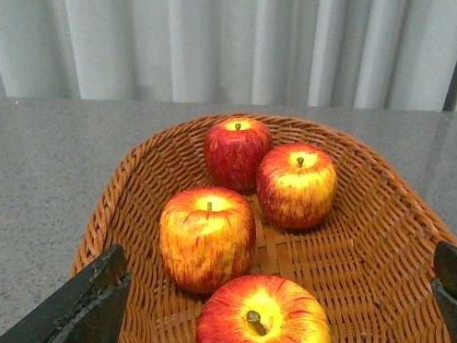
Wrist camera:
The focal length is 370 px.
### What distance along the pointing axis separates the jaws from the brown wicker basket @ (x=131, y=166)?
about 20 cm

### Is the brown wicker basket @ (x=131, y=166) left or right of the robot hand?
left

